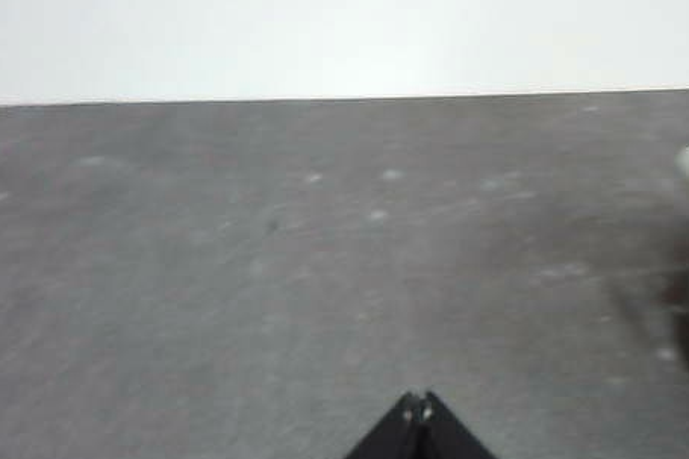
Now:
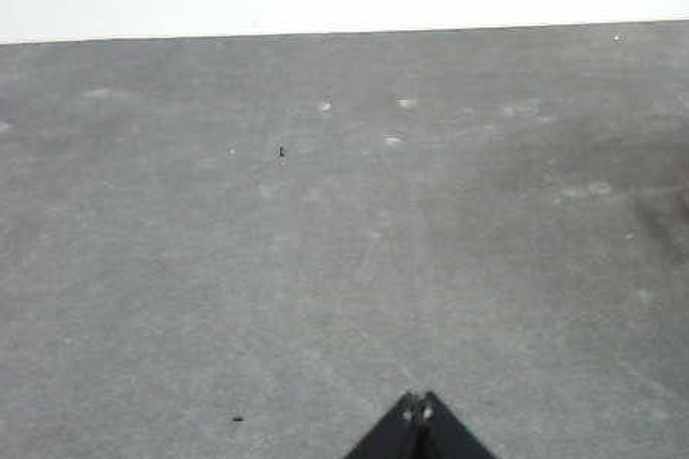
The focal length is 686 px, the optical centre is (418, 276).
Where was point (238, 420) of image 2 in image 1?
out of view
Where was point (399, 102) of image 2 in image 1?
[385, 174]
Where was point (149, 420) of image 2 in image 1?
out of view
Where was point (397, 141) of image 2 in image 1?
[384, 216]
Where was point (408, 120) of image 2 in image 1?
[394, 193]
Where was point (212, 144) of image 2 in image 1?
[206, 217]
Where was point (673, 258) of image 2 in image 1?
[644, 343]
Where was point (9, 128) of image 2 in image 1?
[7, 197]
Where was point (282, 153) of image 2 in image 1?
[273, 227]
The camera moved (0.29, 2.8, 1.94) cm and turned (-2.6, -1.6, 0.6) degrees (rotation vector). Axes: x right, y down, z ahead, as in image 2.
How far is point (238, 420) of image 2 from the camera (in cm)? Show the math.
Match in image 1: out of view, so can't triangulate
Depth ≈ 27.1 cm
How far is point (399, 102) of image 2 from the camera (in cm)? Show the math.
Match in image 1: (385, 174)
Lens distortion: small
Corrected for the turn = (385, 174) rotated by (2.6, 1.6, -0.6) degrees = (403, 142)
Shift in y = 142 − 102 = 40 px
Pixels from centre = 142 − 276 = -134 px
Depth = (focal length × move down − pixels from centre × move ahead) ÷ shift = (686 × 2.8 − (-134) × 1.94) ÷ 40 = (1920.8 − (-259.96)) ÷ 40 = 2180.76 ÷ 40 = 54.5 cm
